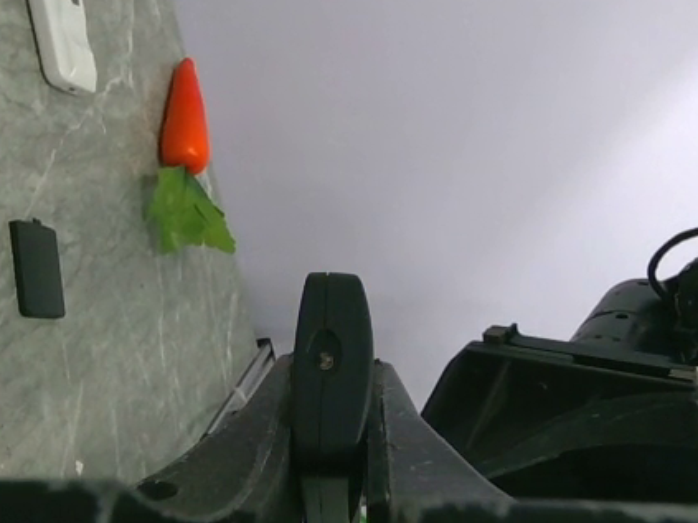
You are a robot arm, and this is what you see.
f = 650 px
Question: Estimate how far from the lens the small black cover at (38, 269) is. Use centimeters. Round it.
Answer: Close to 39 centimeters.

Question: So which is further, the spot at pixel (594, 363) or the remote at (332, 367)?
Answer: The spot at pixel (594, 363) is deeper.

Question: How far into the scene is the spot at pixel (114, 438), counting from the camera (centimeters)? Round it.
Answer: The depth is 44 centimeters.

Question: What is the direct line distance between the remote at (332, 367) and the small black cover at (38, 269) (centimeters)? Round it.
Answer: Roughly 34 centimeters.

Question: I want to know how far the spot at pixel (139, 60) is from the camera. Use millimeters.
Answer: Looks like 621 millimeters.

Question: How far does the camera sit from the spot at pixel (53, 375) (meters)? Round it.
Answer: Somewhere near 0.39 meters.

